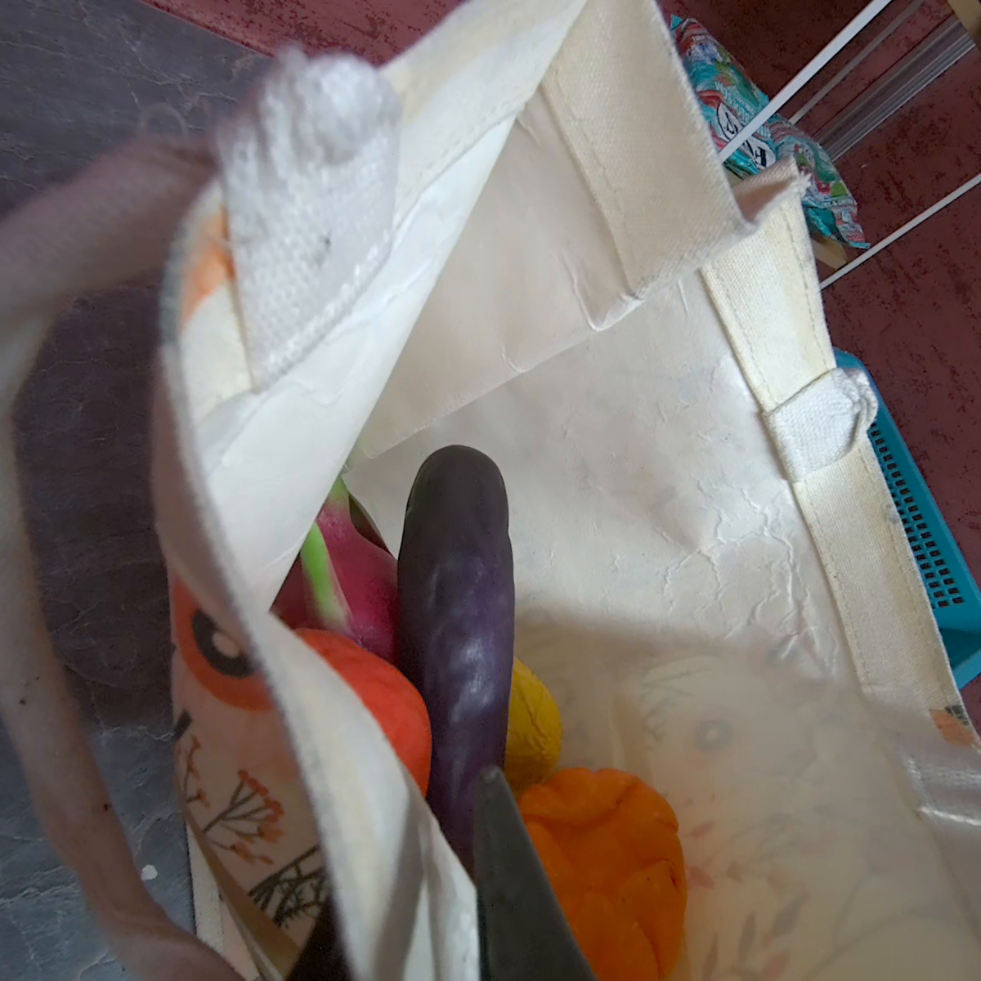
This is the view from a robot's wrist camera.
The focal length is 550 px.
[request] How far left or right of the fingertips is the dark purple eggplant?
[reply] right by 0.3 inches
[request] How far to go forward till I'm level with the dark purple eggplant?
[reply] about 4.9 inches
